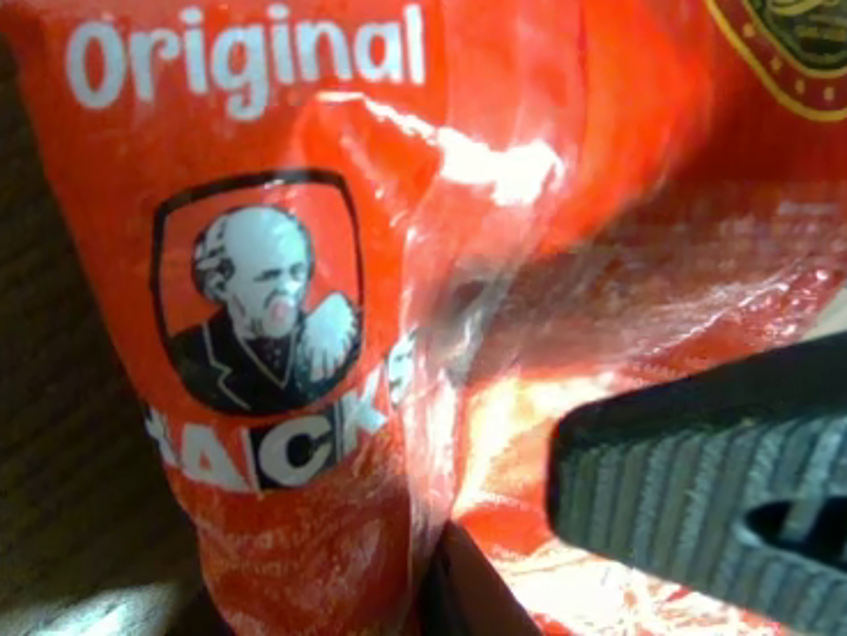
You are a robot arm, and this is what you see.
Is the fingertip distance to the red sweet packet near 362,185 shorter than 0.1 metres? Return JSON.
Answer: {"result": true}
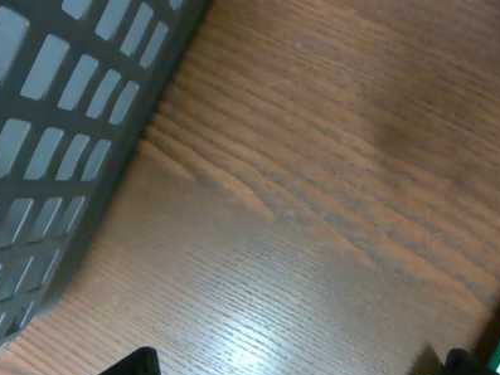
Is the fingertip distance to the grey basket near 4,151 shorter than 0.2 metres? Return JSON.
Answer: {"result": true}
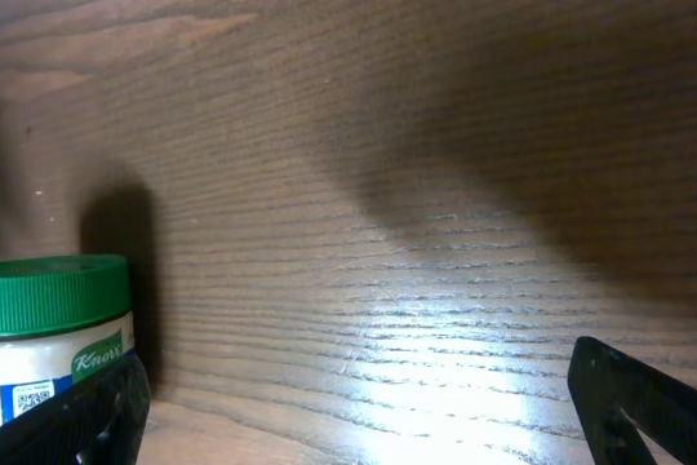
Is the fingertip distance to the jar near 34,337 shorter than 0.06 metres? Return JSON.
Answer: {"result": false}
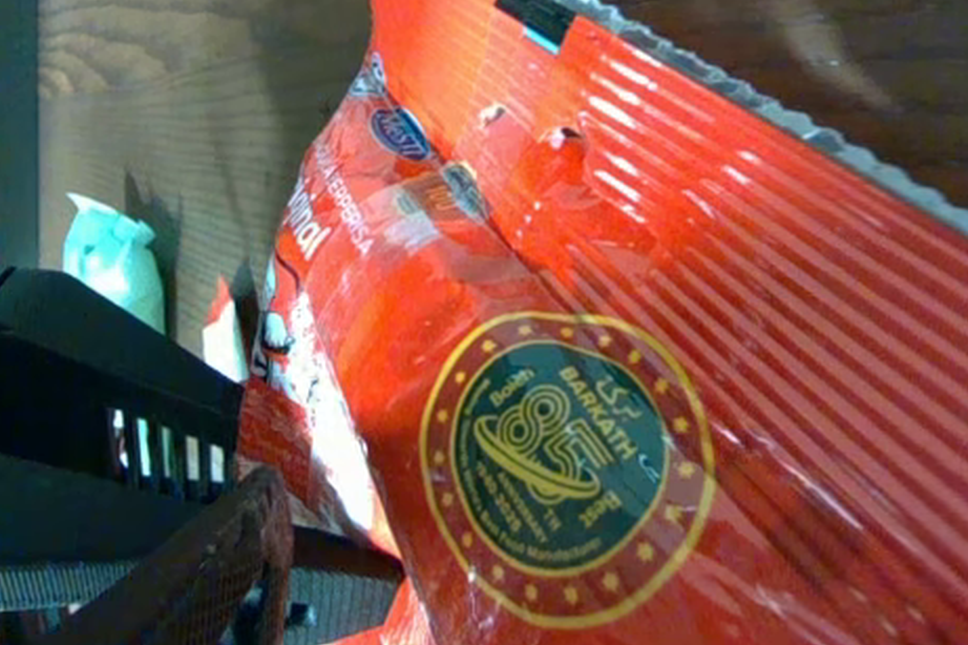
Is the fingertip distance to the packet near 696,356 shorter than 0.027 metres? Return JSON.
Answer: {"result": false}
